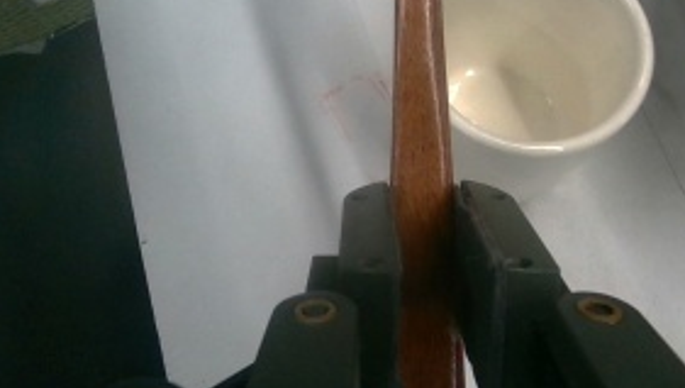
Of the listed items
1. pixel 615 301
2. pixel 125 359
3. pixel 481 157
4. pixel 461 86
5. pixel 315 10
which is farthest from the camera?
pixel 125 359

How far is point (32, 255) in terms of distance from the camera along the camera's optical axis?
0.920 feet

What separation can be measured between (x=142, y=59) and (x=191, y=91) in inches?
1.05

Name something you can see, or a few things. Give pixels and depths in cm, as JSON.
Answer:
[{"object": "small white cup", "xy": [542, 40], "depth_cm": 17.4}, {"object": "brown wooden spoon", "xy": [422, 123], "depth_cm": 9.4}]

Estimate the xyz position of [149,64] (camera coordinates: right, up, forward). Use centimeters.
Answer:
(-7.9, 5.4, 22.5)

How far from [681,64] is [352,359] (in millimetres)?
206

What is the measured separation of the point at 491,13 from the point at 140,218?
0.485 feet

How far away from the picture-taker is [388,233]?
0.275 feet

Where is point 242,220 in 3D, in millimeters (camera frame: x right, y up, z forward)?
(-37, -10, 204)

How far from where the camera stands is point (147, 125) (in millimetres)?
218

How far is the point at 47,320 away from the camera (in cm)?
26.8

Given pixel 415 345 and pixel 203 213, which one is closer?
pixel 415 345

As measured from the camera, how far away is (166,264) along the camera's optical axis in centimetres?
20.3

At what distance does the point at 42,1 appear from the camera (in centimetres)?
91.4

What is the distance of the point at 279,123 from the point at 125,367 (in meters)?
0.140

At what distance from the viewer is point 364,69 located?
21.6 centimetres

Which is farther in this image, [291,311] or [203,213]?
[203,213]

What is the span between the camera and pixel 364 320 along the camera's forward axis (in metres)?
0.074
